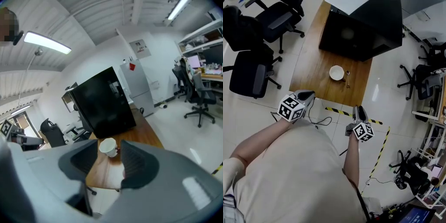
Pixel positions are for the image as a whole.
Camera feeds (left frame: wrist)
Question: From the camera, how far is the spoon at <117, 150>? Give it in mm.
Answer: Approximately 353 mm.

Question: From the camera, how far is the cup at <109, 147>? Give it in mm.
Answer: Approximately 396 mm.

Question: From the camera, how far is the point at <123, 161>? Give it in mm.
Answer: Approximately 86 mm.

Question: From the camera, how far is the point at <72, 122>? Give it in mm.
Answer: Approximately 2824 mm.

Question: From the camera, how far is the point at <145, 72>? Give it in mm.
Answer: Approximately 1620 mm.

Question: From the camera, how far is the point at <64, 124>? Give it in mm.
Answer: Approximately 2949 mm.

